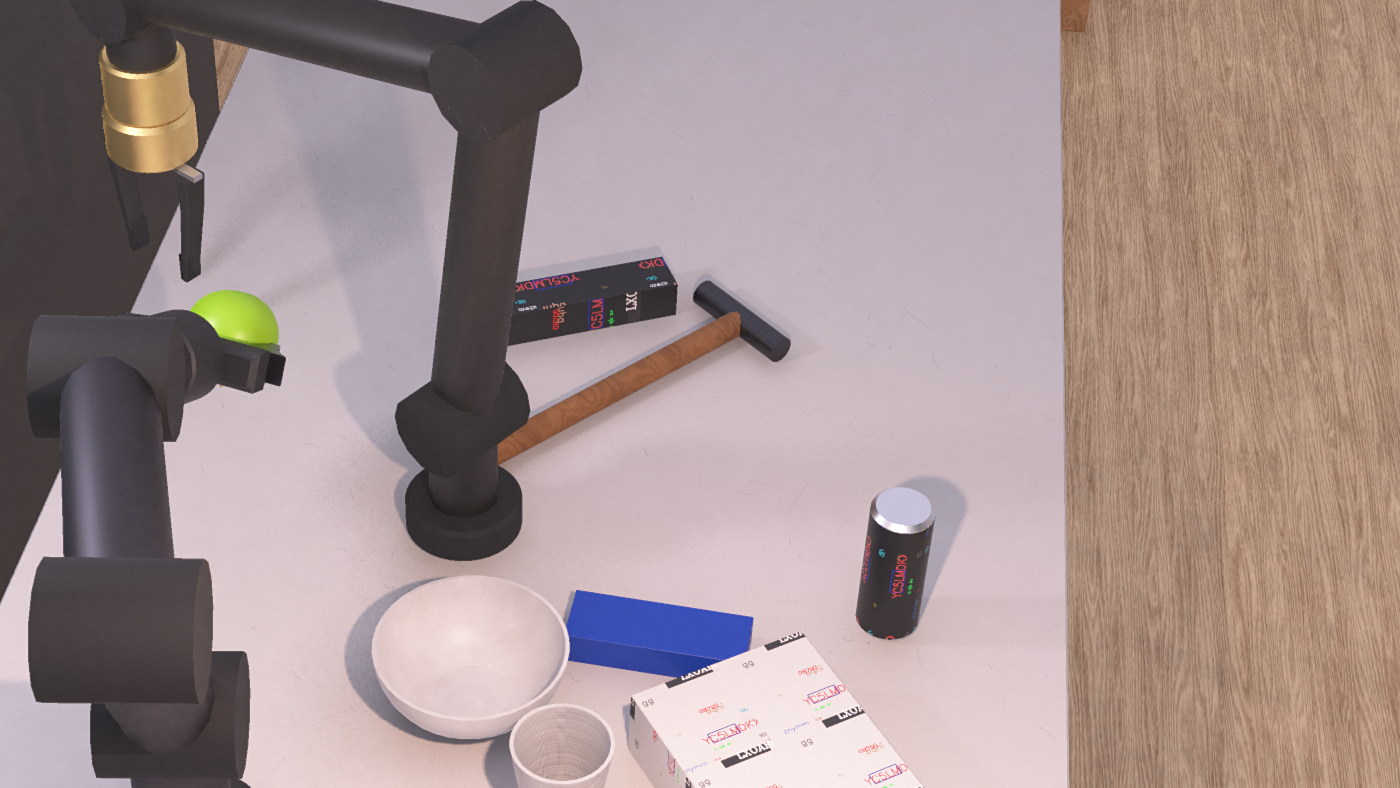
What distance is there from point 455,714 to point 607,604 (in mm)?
159

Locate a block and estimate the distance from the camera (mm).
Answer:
(652, 635), 2002 mm

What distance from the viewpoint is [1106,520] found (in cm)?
320.9

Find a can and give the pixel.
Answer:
(895,563)

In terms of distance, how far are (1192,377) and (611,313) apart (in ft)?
4.44

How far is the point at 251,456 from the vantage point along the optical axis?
7.152 feet

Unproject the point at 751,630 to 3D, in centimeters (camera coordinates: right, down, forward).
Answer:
(4.3, 19.5, 202.1)

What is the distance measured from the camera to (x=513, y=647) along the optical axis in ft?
6.58

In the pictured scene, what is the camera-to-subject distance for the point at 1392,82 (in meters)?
4.04

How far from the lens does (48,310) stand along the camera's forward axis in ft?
8.67

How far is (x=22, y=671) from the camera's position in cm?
197.5

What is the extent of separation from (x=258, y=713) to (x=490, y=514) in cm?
26.8

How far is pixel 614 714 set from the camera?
1.98m

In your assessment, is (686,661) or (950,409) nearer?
(686,661)

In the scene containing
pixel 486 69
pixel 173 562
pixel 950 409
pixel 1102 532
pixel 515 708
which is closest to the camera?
pixel 173 562

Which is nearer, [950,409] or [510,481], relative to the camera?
[510,481]

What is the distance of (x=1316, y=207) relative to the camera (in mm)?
3761

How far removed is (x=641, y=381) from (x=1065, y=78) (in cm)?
191.8

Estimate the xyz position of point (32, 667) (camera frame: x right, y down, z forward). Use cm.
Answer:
(-40.5, 16.6, 148.5)
